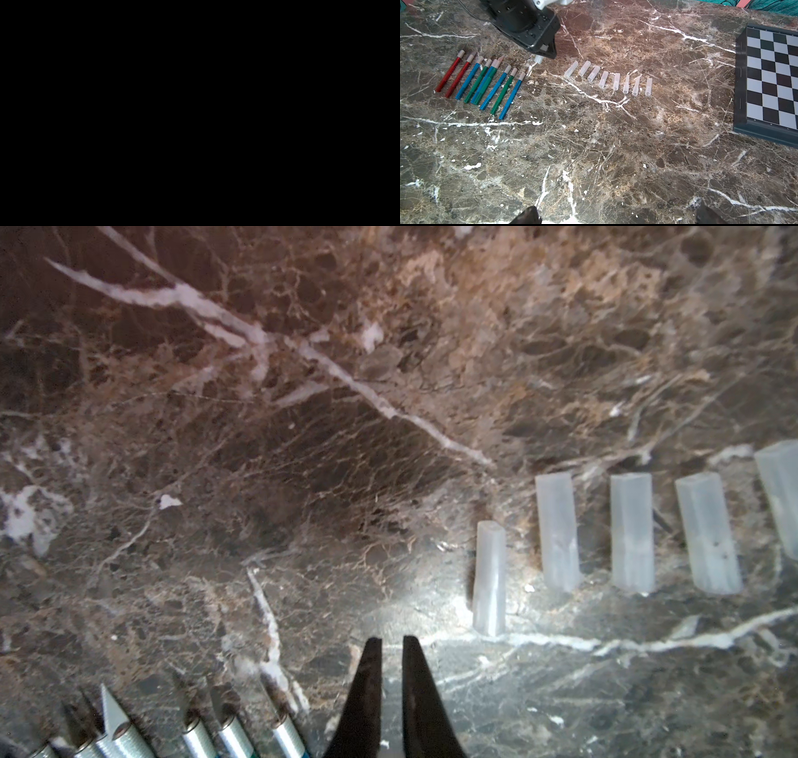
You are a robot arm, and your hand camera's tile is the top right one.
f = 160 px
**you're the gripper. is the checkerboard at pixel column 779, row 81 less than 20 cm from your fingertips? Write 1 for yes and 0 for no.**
0

